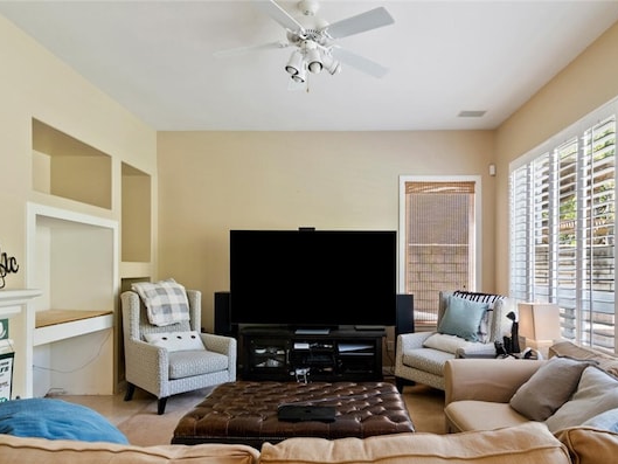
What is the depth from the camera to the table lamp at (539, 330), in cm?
267.2
